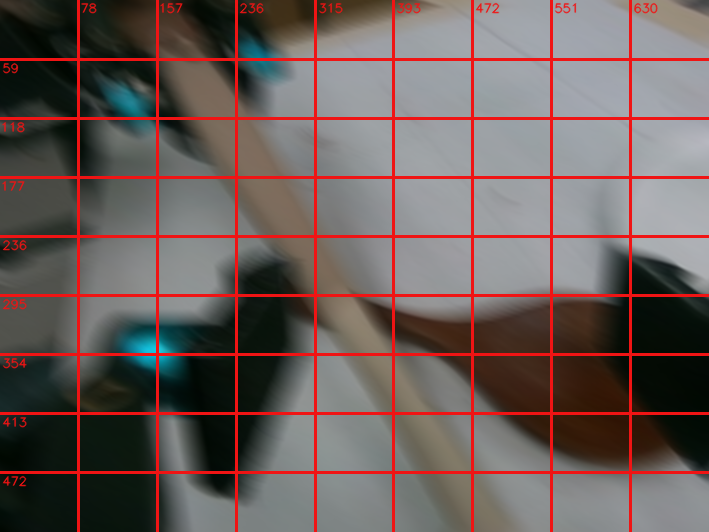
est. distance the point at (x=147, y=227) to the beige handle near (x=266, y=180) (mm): 195
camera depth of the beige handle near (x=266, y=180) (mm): 170
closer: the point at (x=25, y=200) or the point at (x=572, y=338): point at (x=572, y=338)
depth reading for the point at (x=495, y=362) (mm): 200
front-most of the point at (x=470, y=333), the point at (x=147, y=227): point at (x=470, y=333)
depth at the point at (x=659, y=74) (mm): 357
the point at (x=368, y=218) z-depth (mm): 299
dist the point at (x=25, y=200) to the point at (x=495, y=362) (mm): 1825
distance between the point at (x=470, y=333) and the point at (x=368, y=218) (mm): 115
